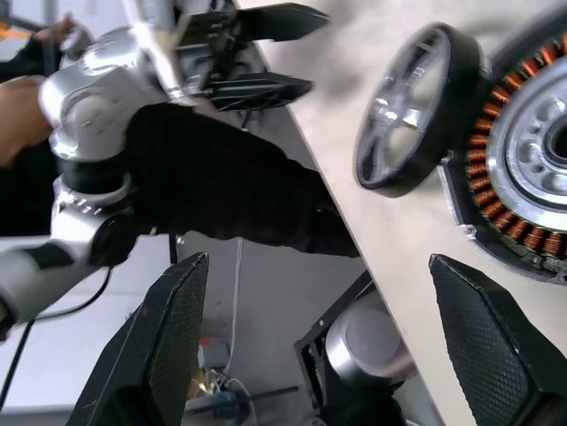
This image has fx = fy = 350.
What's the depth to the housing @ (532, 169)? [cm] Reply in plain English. The housing @ (532, 169) appears at a camera distance of 12.7 centimeters.
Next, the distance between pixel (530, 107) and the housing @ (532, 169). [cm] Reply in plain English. The housing @ (532, 169) lies at a distance from pixel (530, 107) of about 2.4 centimeters.
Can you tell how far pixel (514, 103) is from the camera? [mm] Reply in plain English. The z-distance from the camera to pixel (514, 103) is 133 millimeters.
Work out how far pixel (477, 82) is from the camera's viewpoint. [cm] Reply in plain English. Looking through the camera, pixel (477, 82) is about 14.4 centimeters away.
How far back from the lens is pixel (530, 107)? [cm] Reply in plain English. Along the camera's viewing axis, pixel (530, 107) is 12.9 centimeters out.
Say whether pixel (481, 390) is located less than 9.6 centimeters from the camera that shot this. Yes
